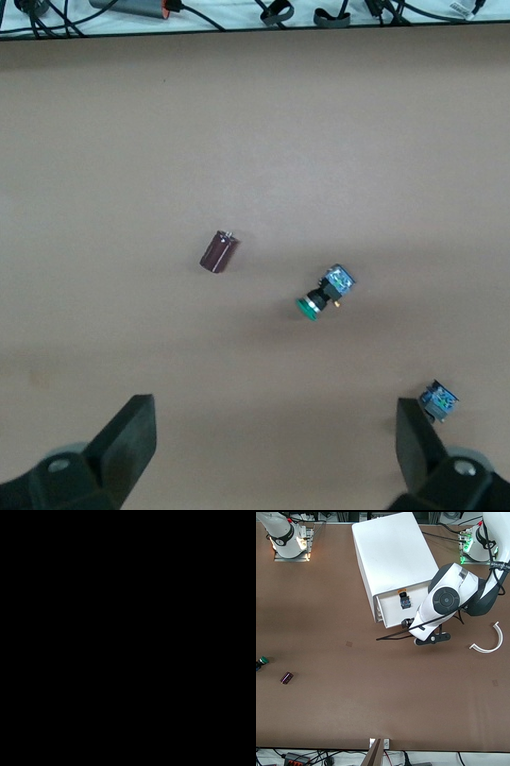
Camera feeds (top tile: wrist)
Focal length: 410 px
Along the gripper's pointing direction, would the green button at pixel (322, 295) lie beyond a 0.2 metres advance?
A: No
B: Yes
B
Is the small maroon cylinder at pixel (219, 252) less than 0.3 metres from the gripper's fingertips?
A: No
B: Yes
A
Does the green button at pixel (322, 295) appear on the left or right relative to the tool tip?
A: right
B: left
A
